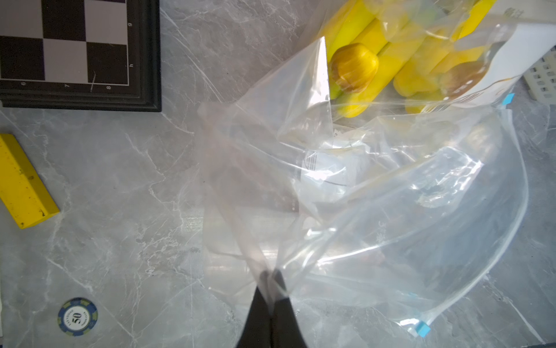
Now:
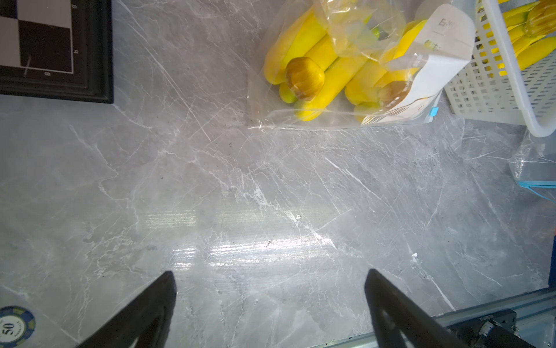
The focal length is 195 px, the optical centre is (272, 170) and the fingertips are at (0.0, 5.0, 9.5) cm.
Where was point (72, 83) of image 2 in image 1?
[127, 94]
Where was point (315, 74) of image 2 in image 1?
[368, 61]
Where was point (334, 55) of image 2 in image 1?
[383, 41]
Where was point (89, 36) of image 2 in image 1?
[141, 50]
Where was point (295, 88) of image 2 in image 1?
[342, 79]
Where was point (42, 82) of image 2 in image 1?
[104, 95]
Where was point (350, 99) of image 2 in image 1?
[400, 90]
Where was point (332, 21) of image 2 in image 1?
[387, 1]
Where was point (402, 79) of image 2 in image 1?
[474, 59]
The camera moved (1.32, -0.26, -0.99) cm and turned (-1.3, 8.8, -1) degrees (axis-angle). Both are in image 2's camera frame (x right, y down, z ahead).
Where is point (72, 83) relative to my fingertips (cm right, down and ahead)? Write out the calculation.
In image 1: (127, 94)
Lens distortion: small
Corrected for the turn = (127, 94) rotated by (1.3, -8.8, 1) degrees = (74, 74)
Disparity in y = 74 − 83 = -9 px, too small to triangulate
Depth by eye ≈ 17.5 cm
Right of the camera ≈ -18.0 cm
Down from the camera ≈ -7.4 cm
From the fingertips = (right, down, depth) − fingertips = (-18.0, -7.4, 17.5) − (0.0, 5.0, 9.5) = (-18.0, -12.4, 8.0) cm
Is that point where the fingertips would close? no
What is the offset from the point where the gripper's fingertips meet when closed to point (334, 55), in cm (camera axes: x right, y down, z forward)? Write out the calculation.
In image 1: (383, 41)
Lens distortion: small
Corrected for the turn = (383, 41) rotated by (1.3, -8.8, 1) degrees = (350, 46)
Disparity in x = 350 − 334 = 16 px
Pixels from centre = 350 − 272 = 78 px
Depth = (focal length × move right − pixels from centre × move ahead) / disparity = (195 × 1.32 − 78 × (-0.99)) / 16 = (257.4 − (-77.22)) / 16 = 334.62 / 16 = 20.9 cm
Right of the camera ≈ 6.7 cm
Down from the camera ≈ -11.6 cm
From the fingertips = (right, down, depth) − fingertips = (6.7, -11.6, 20.9) − (0.0, 5.0, 9.5) = (6.7, -16.6, 11.4) cm
Is that point where the fingertips would close? no
